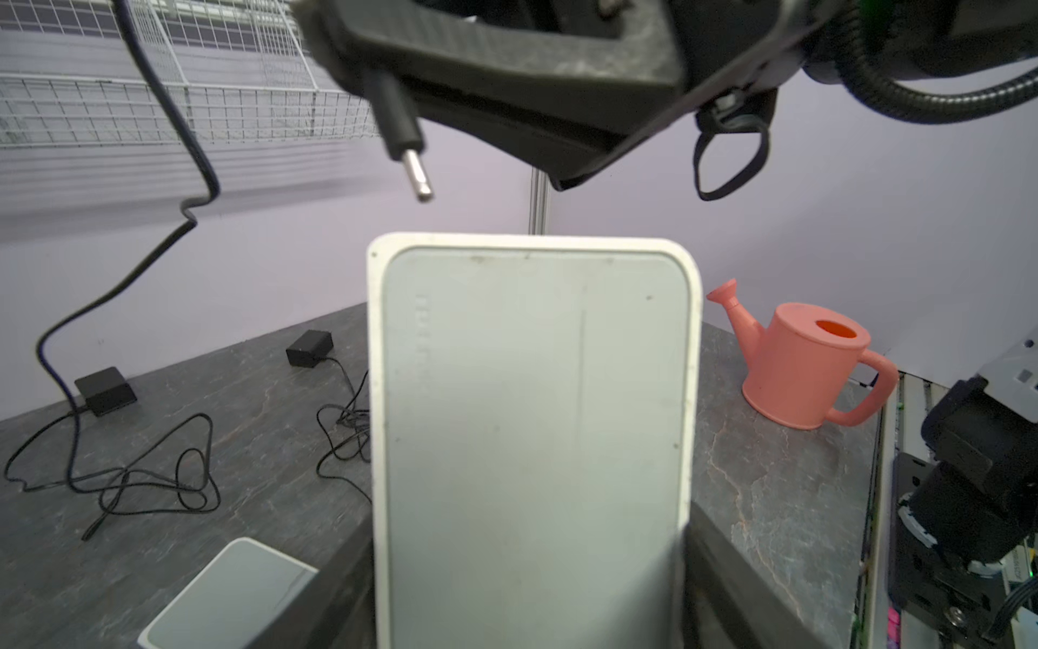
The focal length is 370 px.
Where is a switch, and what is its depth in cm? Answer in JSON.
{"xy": [533, 421], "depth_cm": 8.1}
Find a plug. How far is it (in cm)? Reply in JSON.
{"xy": [398, 134], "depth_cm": 7.4}
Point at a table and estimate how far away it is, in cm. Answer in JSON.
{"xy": [776, 477], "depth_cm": 38.8}
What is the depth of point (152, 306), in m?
0.474
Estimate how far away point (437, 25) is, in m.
0.073
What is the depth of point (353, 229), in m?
0.633
